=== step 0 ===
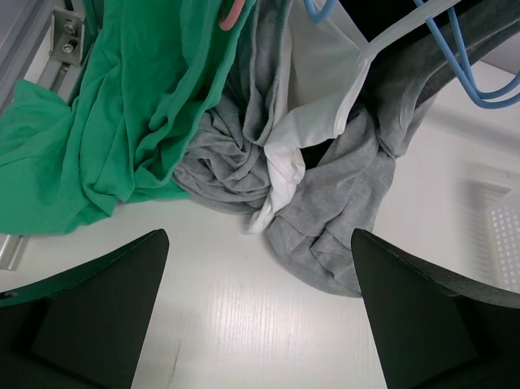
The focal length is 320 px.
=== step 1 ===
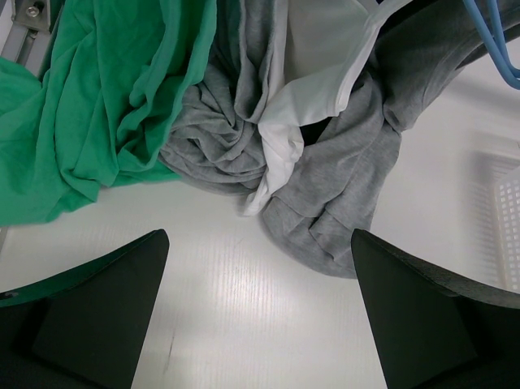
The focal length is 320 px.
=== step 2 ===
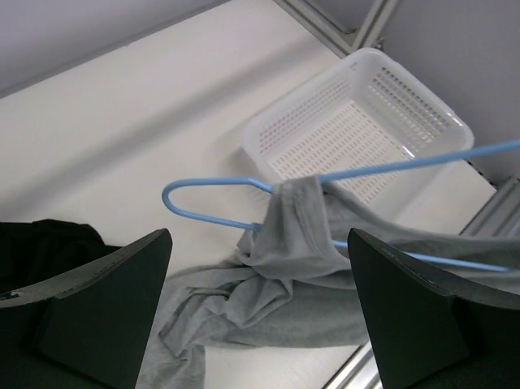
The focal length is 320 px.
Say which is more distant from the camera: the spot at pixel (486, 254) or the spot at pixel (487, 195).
the spot at pixel (487, 195)
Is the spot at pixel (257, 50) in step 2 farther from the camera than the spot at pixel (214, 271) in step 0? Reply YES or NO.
YES
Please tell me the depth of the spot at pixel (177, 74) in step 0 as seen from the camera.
363 millimeters
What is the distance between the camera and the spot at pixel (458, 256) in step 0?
505 millimeters
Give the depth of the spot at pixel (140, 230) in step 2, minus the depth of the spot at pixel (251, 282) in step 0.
111 millimeters
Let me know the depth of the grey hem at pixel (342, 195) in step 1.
391 millimeters
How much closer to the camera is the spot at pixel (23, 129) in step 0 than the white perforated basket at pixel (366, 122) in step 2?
334 millimeters
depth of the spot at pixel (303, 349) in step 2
475 millimeters
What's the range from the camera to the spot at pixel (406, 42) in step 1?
316 millimeters
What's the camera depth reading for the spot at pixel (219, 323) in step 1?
353 millimeters
